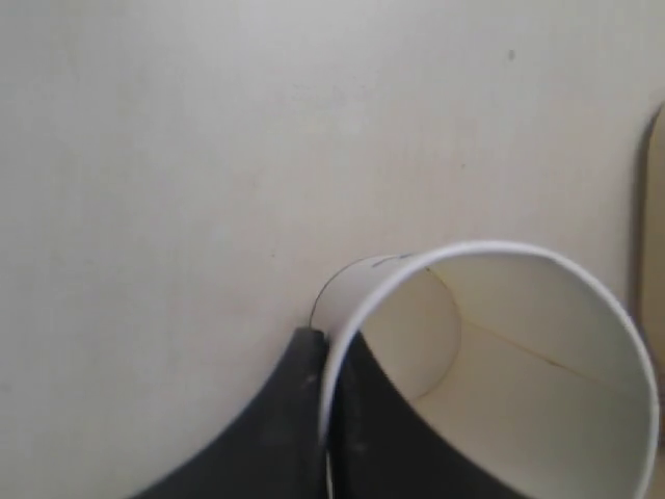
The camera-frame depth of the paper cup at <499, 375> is 6.6 in.
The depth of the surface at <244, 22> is 7.5 in.
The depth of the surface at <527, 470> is 5.5 in.
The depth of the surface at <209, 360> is 7.5 in.
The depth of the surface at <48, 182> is 6.8 in.
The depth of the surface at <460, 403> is 7.1 in.
